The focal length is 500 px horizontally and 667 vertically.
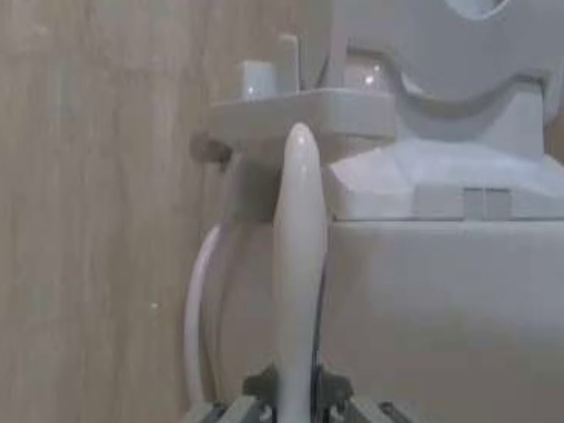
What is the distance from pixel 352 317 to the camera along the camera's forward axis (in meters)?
0.445

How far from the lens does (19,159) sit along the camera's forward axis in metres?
0.741

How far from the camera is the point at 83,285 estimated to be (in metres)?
0.763

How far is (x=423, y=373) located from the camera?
0.393m

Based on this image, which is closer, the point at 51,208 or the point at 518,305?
the point at 518,305

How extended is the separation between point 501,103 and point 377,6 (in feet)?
0.730

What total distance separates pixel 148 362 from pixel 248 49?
43.9 cm

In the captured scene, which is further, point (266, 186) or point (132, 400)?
point (132, 400)

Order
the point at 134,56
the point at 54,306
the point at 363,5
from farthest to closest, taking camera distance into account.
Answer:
the point at 134,56
the point at 54,306
the point at 363,5

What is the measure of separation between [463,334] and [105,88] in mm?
635

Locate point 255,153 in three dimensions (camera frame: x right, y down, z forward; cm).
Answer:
(-3.0, -4.8, 54.7)

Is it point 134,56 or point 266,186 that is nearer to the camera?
point 266,186

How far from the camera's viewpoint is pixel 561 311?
325 mm

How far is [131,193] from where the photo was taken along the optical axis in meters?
0.802

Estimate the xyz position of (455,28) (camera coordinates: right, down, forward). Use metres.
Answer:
(0.212, -0.168, 0.620)

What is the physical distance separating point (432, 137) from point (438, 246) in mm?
282

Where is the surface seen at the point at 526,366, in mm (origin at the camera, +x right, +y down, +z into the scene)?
(166, 79, 339)

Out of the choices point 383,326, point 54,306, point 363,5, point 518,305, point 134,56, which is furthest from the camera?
point 134,56

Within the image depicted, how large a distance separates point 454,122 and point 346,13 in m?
0.194

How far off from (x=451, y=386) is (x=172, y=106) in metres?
0.602

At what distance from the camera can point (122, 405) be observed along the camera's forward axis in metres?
0.788

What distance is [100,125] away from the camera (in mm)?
790

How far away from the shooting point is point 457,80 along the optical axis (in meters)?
0.636
